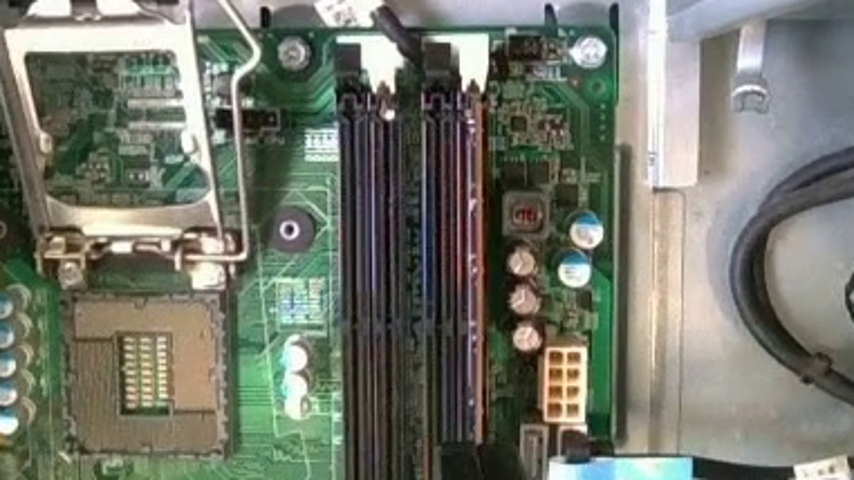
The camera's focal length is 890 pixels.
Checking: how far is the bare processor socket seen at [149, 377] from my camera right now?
Depth: 22.4 centimeters.
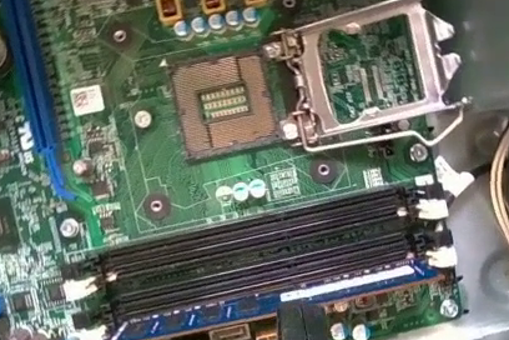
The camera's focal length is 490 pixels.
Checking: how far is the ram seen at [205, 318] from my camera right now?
Depth: 19.8 centimeters.
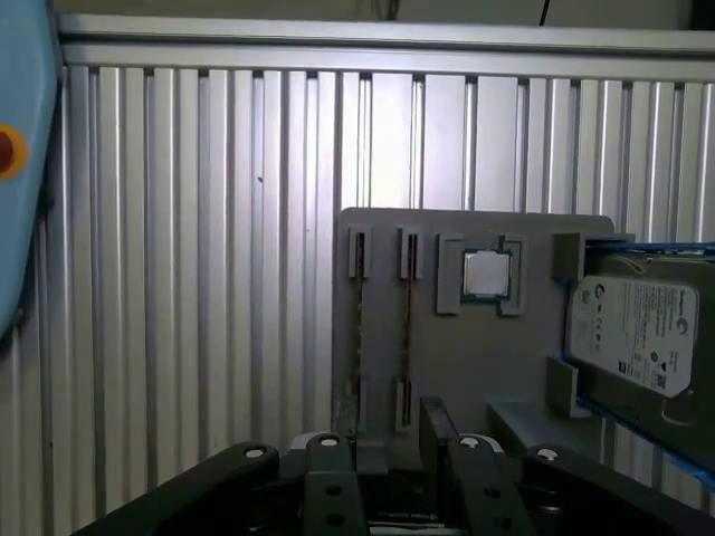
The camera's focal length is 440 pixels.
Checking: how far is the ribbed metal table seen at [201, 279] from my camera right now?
Depth: 32.9 centimeters.
